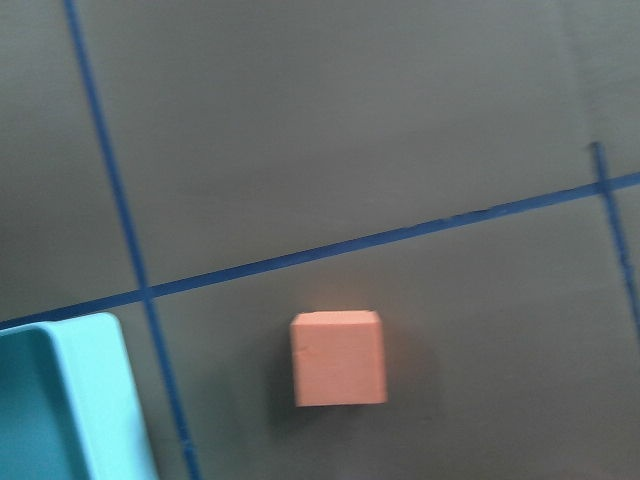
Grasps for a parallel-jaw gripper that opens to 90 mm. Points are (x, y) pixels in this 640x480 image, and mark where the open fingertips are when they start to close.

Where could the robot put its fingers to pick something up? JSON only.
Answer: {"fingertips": [[283, 352], [393, 351]]}

